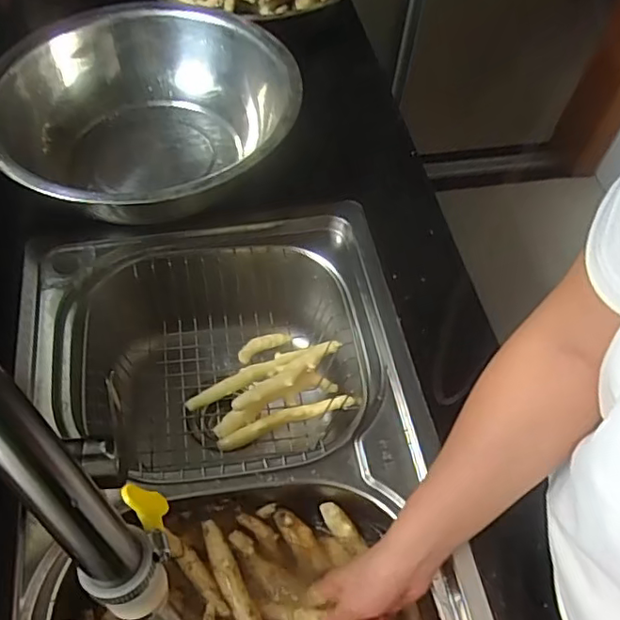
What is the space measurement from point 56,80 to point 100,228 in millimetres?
232

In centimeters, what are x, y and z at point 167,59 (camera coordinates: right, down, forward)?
(-20.2, -34.9, 84.9)

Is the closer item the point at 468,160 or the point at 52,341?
the point at 52,341

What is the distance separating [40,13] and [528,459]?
34.38 inches

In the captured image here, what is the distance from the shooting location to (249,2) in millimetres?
832

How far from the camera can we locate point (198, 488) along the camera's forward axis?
54.3cm

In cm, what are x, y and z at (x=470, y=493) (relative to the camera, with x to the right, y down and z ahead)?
(11.8, 13.6, 43.7)

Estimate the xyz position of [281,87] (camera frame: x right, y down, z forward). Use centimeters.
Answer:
(-3.6, -26.4, 73.6)

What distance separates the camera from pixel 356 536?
56.2 cm

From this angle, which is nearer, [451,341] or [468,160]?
[451,341]

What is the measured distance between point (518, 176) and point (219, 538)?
69.53 inches

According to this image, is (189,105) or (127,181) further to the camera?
(189,105)

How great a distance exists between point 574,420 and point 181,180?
54.6 centimetres

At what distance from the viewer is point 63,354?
62.9 centimetres

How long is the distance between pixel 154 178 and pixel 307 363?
317 millimetres

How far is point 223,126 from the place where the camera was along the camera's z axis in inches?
32.76

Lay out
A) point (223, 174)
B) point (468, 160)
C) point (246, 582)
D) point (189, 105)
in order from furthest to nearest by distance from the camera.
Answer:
point (468, 160) → point (189, 105) → point (223, 174) → point (246, 582)

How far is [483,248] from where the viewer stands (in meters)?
2.076

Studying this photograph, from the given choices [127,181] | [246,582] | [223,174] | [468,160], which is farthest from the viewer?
[468,160]

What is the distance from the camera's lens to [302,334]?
2.615ft

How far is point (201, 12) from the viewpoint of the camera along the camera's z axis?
0.810 meters

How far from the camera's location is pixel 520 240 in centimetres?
210.6

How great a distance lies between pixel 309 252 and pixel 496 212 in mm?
1466
